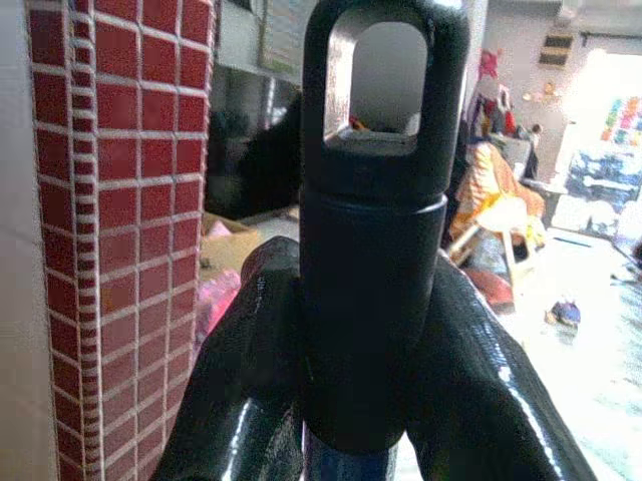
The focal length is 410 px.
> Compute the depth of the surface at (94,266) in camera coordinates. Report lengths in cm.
About 39.8 centimeters
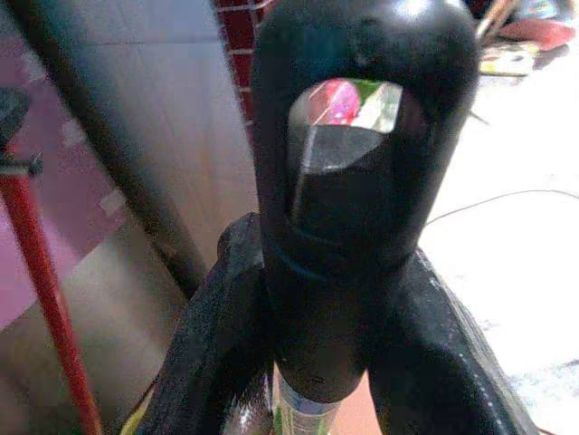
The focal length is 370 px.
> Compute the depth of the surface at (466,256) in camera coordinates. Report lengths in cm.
About 101.8 centimeters
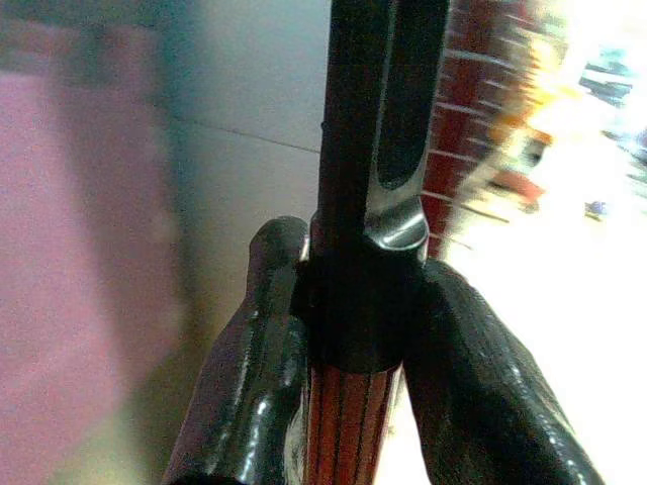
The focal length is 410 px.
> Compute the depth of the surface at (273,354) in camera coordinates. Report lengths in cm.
About 6.3 centimeters
